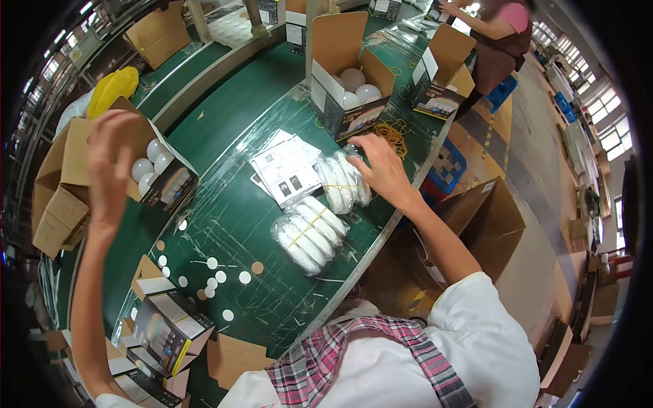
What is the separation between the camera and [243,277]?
1.301ft

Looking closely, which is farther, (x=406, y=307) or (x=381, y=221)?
(x=406, y=307)

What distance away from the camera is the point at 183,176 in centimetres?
38.1

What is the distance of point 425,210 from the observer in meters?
0.31

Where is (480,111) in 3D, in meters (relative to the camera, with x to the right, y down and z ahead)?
(1.510, -0.915, 1.387)

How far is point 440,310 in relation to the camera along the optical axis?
0.897 feet

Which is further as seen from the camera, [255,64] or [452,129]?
[452,129]

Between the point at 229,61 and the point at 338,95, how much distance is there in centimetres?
41.8

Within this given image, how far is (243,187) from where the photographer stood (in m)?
0.44

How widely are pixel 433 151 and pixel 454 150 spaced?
1.503ft

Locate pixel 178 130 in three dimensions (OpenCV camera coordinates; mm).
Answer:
(-409, -223, 467)

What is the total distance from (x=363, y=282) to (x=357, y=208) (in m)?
0.78

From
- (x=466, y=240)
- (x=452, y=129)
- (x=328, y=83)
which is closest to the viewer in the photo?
(x=328, y=83)

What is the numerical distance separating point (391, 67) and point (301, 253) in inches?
25.36

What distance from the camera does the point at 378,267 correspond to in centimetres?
108.9

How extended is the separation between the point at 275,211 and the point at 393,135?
334 millimetres

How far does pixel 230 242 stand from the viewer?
412 millimetres

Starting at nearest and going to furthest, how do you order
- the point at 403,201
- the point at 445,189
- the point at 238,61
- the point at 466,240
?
the point at 403,201 < the point at 238,61 < the point at 445,189 < the point at 466,240

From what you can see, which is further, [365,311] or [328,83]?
[365,311]

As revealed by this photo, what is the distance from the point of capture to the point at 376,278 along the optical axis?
1094mm

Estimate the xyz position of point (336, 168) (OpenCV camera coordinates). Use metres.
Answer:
(0.031, -0.076, 0.400)

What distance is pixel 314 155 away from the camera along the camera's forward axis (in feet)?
1.47

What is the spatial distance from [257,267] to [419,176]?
42.6cm
